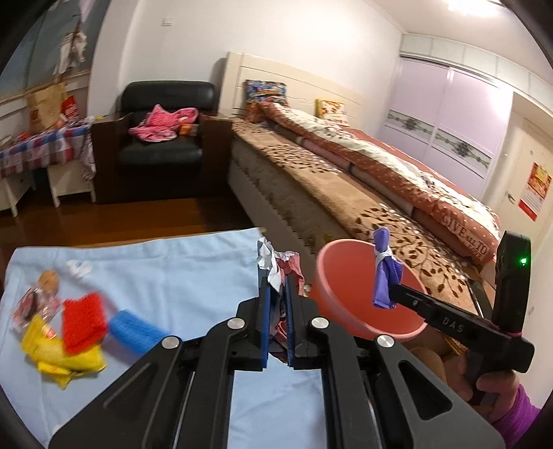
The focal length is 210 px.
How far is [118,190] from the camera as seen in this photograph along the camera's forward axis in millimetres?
1053

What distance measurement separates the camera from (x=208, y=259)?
1.022 feet

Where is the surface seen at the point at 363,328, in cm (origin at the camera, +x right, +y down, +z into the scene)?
(10.6, 12.4, 22.5)

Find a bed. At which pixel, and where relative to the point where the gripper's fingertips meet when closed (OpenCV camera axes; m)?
(380,193), offset (0.379, -0.161, 0.579)

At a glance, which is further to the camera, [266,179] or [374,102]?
[374,102]

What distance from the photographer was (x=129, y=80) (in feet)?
3.668

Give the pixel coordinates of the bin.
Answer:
(346, 307)

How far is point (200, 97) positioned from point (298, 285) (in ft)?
5.873

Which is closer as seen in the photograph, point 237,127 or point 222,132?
point 222,132

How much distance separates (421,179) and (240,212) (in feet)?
3.467

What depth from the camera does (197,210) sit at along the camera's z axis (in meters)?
1.263

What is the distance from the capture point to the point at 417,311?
158 millimetres

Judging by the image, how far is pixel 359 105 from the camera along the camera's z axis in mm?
2209

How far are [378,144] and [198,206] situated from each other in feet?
5.507

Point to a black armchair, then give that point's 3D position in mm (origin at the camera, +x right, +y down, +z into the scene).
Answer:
(162, 155), at (-683, -430, 1082)

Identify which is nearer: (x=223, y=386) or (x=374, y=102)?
(x=223, y=386)

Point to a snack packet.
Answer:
(38, 297)

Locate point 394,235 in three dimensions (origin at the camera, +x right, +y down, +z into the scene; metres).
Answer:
(0.302, 0.020, 0.492)

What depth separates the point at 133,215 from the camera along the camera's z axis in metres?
1.074

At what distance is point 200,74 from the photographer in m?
1.410

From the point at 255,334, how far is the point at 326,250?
28.6cm

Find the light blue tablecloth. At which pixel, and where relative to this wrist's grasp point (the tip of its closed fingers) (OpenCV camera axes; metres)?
(173, 276), offset (-0.147, 0.034, 0.140)

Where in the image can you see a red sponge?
(83, 317)
